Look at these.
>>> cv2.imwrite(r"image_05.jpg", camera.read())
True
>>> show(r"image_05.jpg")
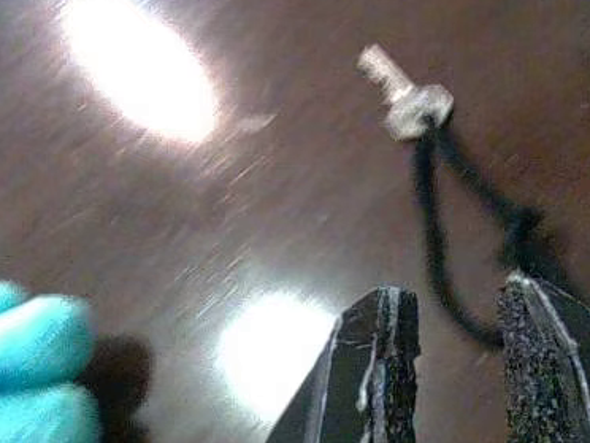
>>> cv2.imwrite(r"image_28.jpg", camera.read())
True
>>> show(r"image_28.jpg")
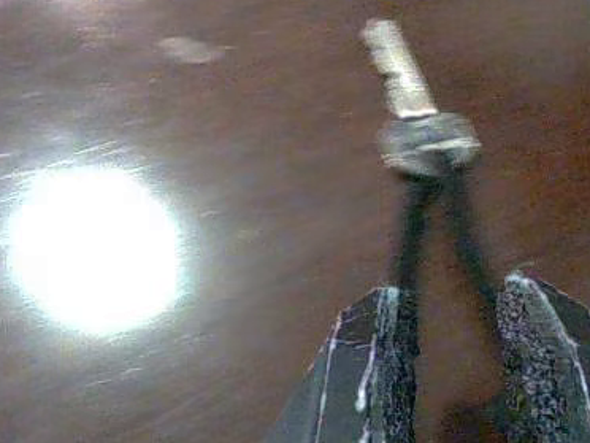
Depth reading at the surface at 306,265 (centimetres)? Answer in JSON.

{"result_cm": 15.1}

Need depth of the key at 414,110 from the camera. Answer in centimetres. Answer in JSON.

{"result_cm": 16.5}

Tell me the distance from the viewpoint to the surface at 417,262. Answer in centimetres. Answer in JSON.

{"result_cm": 14.6}

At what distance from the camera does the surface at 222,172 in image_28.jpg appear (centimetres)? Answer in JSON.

{"result_cm": 16.6}

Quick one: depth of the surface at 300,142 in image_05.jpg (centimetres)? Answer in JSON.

{"result_cm": 25.6}

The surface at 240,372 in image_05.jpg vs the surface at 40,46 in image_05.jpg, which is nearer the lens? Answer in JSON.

{"result": "surface at 240,372 in image_05.jpg"}

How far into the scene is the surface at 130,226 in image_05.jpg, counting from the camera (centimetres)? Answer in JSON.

{"result_cm": 28.2}

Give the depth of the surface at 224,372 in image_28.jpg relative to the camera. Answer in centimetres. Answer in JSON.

{"result_cm": 14.2}

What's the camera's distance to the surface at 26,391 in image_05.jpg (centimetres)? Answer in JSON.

{"result_cm": 22.2}

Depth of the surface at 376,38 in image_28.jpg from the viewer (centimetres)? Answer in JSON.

{"result_cm": 17.9}

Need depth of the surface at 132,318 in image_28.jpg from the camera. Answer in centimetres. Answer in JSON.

{"result_cm": 15.0}

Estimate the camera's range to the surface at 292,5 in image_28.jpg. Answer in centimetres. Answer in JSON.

{"result_cm": 18.9}

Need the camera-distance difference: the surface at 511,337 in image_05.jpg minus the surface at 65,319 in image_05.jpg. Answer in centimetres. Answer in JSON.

{"result_cm": -13.0}

